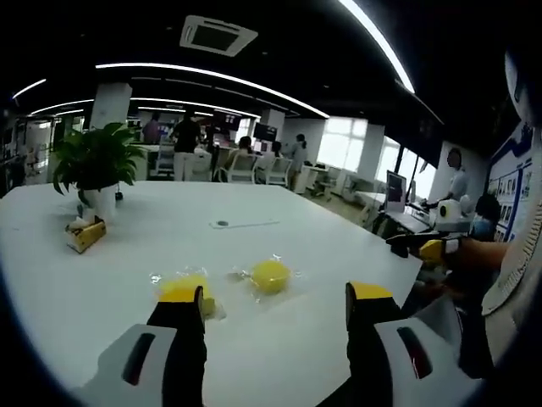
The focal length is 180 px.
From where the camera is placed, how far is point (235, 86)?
4595mm

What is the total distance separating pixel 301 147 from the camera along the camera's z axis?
3.780 meters

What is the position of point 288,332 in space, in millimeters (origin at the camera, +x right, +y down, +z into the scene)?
(26, 238, 268)

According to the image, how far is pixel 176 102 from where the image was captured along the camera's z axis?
15.190ft

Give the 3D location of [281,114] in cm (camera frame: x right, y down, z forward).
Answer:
(28.5, -347.4, 639.3)

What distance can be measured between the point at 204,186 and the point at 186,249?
669 millimetres

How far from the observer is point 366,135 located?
4602 millimetres

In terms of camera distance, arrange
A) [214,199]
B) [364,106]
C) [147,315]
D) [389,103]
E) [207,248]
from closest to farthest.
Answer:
[147,315]
[207,248]
[214,199]
[389,103]
[364,106]

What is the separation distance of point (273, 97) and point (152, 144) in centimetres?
405.3

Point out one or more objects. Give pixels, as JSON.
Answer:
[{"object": "white table", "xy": [102, 254]}, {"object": "pot", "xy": [102, 203]}]

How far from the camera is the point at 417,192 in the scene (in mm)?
3401

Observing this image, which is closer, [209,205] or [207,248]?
[207,248]

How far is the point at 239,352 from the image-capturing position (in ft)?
0.691

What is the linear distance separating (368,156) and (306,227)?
15.971 ft

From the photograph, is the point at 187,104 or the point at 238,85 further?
the point at 187,104

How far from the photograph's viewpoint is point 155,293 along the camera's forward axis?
26.8 centimetres

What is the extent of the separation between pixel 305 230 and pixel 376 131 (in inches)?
201.77

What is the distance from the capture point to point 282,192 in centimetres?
129.3
